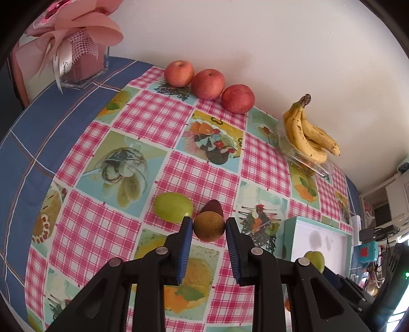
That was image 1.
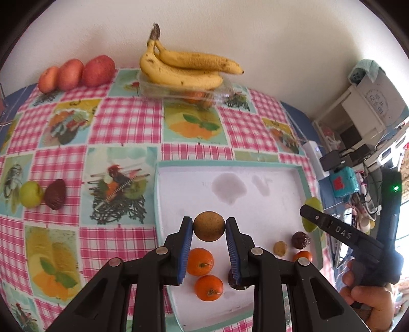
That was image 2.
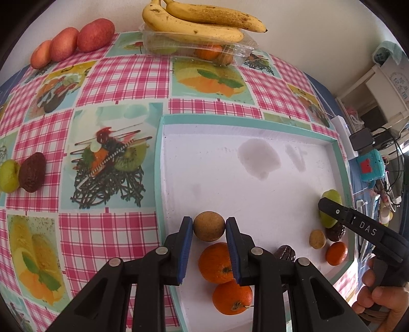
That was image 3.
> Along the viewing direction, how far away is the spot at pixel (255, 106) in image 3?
19.7 cm.
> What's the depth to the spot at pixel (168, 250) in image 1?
7.5 cm.
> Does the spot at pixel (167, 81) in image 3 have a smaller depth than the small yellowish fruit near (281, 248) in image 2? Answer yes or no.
Yes.
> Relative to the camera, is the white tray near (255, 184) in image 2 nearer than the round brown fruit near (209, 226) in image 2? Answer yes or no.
No.
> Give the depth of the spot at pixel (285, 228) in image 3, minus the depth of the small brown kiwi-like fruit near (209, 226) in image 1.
4.5 cm.
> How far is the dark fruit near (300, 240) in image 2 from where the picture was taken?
23.0 cm.
